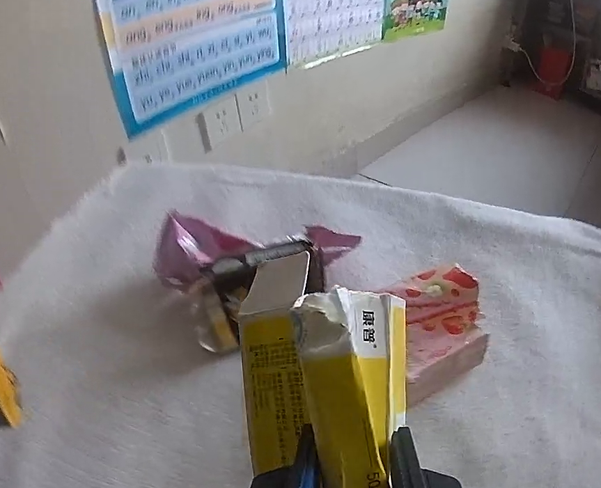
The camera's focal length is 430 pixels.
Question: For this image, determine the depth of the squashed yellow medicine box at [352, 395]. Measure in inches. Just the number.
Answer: 3.6

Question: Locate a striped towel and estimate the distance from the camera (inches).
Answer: not found

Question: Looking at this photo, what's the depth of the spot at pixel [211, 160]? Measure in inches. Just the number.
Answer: 33.5

